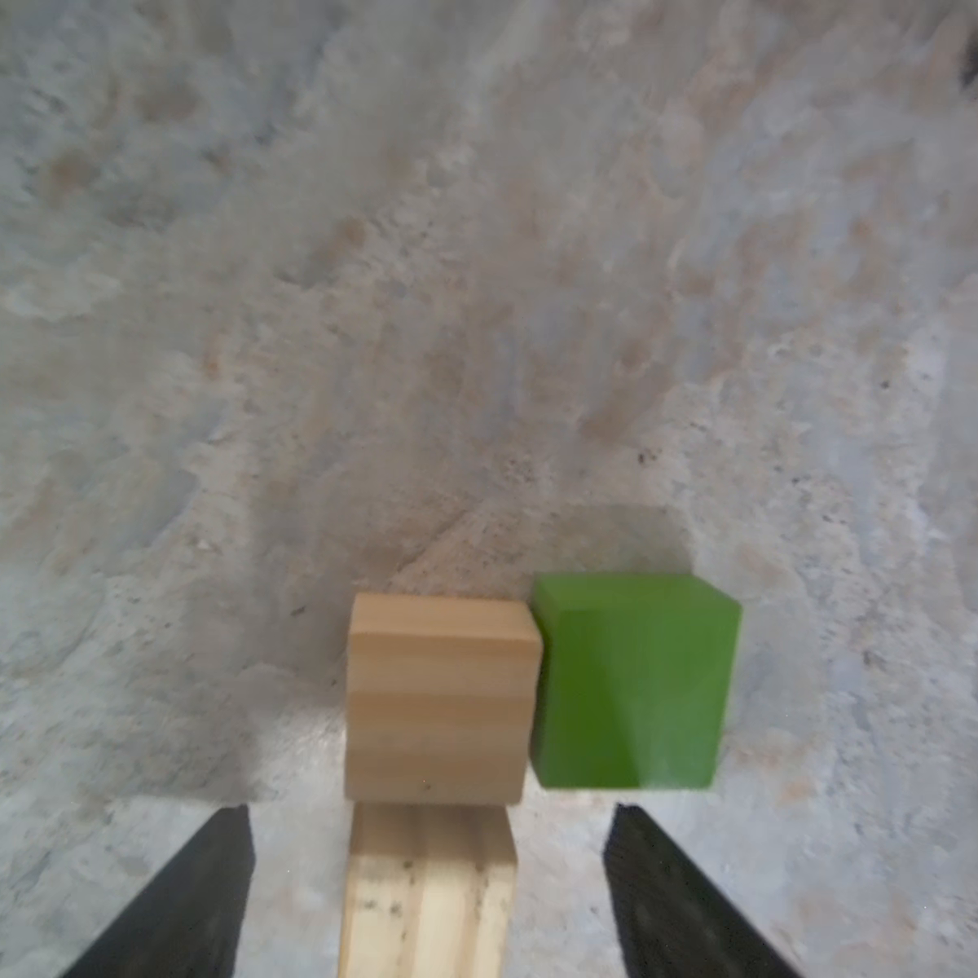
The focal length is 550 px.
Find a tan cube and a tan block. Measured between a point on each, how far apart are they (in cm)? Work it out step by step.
Tan cube: at (442, 657), depth ≈ 8.5 cm
Tan block: at (431, 857), depth ≈ 9.4 cm
Difference across the image ≈ 3.4 cm
Depth difference = 9.4 - 8.5 = 0.9 cm
Straight-line distance = √(difference across the image² + depth difference²) = √(3.4² + 0.9²) = 3.5 cm
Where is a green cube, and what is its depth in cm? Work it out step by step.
Location: (637, 633)
Edge pixels: (539, 681), (729, 681)
Apparent size = 729 - 539 = 190 px
Real size ≈ 3.1 cm
Depth = focal length · real size / apparent size = 550 · 3.1 / 190 = 9.0 cm
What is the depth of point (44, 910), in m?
0.11
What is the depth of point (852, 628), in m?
0.10
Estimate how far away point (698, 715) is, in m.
0.09
